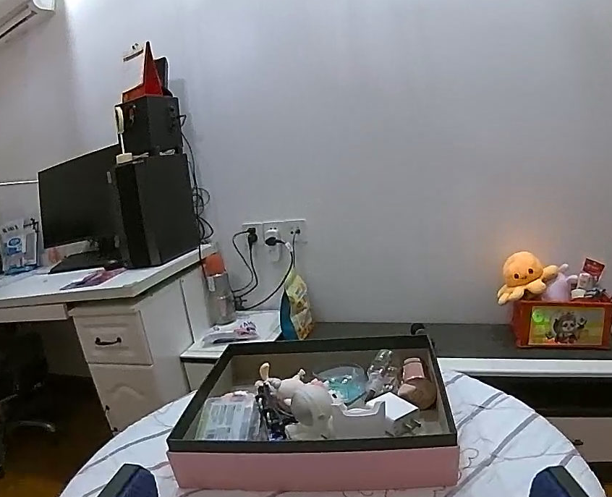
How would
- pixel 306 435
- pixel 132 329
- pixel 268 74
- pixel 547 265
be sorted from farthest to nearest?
pixel 268 74 → pixel 547 265 → pixel 132 329 → pixel 306 435

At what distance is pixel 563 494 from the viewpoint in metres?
0.078

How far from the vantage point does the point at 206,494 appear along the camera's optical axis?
1.253 feet

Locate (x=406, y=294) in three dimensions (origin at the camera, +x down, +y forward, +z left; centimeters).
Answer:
(15.8, 156.1, -35.6)

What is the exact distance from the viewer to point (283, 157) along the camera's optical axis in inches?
62.69

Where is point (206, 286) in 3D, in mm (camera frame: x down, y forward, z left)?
(135, 1637, 371)

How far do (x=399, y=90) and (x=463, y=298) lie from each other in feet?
2.490

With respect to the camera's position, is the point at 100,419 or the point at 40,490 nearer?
the point at 40,490

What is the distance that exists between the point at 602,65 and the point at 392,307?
3.883 ft

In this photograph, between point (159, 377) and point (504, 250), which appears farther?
point (504, 250)

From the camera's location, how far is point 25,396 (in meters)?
1.794

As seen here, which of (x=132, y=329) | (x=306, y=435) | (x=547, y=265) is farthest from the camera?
(x=547, y=265)

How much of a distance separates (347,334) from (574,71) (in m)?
1.226

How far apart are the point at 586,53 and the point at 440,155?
661mm

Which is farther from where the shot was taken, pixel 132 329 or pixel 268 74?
pixel 268 74

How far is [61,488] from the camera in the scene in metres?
1.350

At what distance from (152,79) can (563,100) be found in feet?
4.532

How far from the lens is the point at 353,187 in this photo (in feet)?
5.066

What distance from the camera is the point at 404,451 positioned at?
13.99 inches

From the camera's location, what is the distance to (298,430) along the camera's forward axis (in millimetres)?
439

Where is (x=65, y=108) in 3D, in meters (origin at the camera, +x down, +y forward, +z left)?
(-0.719, 1.845, 1.135)

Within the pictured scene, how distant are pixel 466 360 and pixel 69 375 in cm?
208.7

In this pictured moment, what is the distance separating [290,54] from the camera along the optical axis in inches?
59.28
